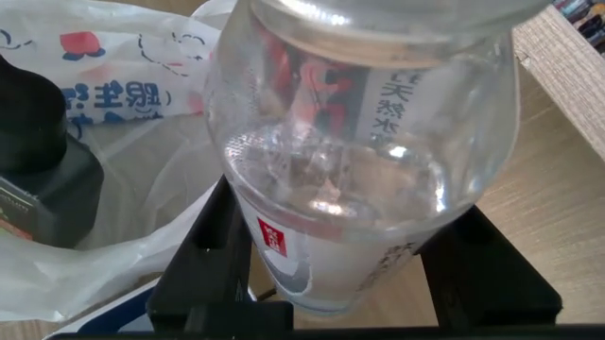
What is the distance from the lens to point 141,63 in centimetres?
26.8

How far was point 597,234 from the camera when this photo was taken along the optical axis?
19.9cm

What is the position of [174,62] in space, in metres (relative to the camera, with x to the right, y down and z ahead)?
(-0.117, -0.099, 0.287)

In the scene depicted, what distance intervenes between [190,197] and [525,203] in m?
0.27

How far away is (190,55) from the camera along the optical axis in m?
0.29

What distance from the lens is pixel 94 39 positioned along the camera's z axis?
0.24 metres

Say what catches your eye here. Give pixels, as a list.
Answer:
- bottle [368,161]

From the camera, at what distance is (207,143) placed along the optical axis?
0.31 metres

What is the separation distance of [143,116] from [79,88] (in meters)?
0.05

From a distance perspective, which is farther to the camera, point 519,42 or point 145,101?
point 145,101

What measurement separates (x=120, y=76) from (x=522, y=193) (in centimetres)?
33.7

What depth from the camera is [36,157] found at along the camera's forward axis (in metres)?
0.14

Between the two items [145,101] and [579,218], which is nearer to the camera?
[579,218]

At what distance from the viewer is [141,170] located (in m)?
0.27

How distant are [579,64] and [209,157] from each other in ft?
0.92

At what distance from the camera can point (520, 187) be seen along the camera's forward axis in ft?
0.75

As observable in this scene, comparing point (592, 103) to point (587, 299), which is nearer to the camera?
point (592, 103)

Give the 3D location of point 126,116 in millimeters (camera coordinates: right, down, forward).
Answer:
(-157, -47, 278)
